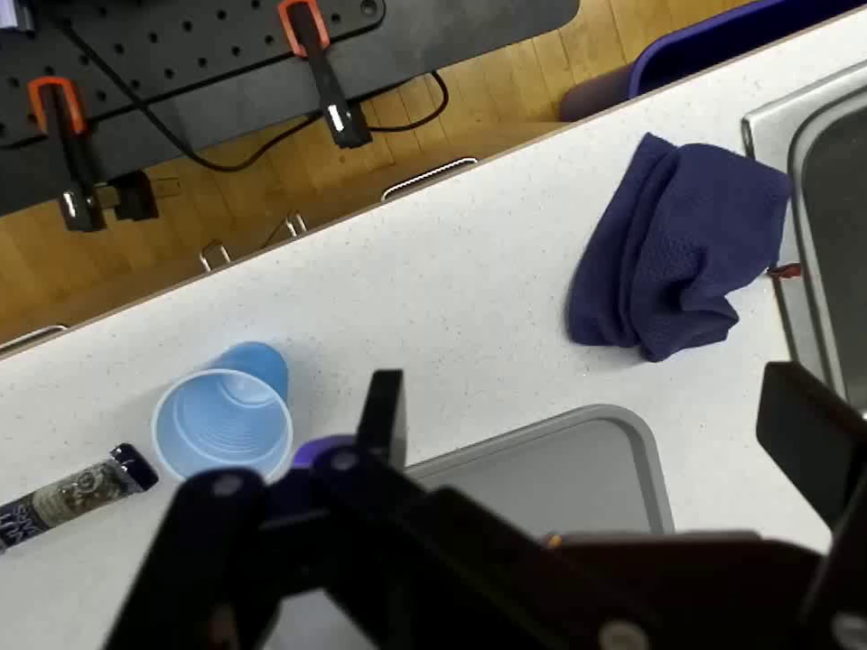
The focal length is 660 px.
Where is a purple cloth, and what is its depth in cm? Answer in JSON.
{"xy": [688, 233], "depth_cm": 49.4}
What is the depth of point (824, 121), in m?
0.57
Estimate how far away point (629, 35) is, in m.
1.39
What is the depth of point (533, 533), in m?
0.64
